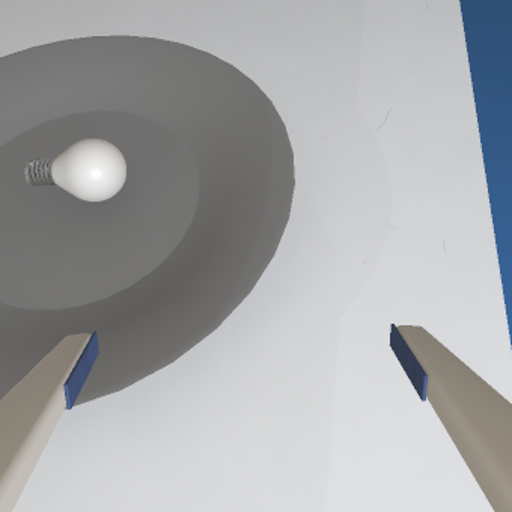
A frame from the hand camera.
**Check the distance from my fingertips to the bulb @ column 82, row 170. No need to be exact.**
The bulb @ column 82, row 170 is 13 centimetres away.

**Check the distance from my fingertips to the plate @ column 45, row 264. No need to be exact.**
The plate @ column 45, row 264 is 14 centimetres away.

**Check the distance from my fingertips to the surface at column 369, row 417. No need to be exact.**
The surface at column 369, row 417 is 9 centimetres away.

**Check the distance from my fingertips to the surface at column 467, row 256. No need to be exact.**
The surface at column 467, row 256 is 14 centimetres away.

